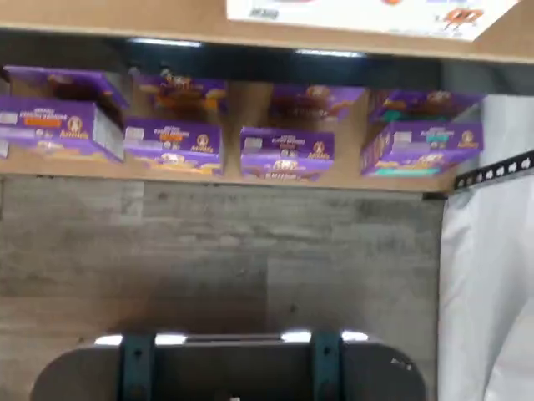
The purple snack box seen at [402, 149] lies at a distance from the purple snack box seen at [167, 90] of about 39.0 centimeters.
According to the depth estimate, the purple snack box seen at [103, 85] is 79.2 centimeters from the camera.
